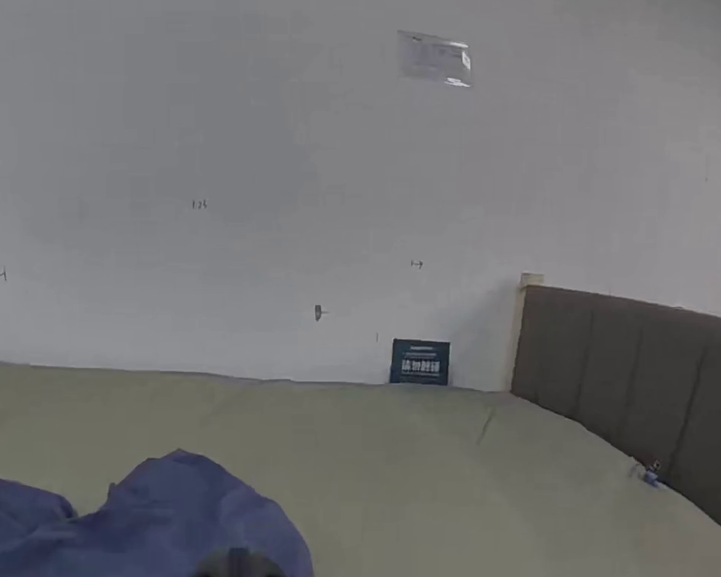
The camera sees the spot at pixel x=426, y=245 at a depth of 1.23 m.
The image puts the spot at pixel x=553, y=442 at a depth of 0.74 m.
The distance between the lens and the spot at pixel x=359, y=134 is 1.17 m.
Straight-line distance, the spot at pixel x=126, y=570 to the spot at pixel x=553, y=442: 0.75 m.
Relative to the camera, the spot at pixel x=477, y=173 sits at a depth of 1.25 m.
Looking through the camera, the spot at pixel x=376, y=198 is about 1.19 m away.
The distance between the camera and the spot at pixel x=126, y=570 comes out to 0.27 m.
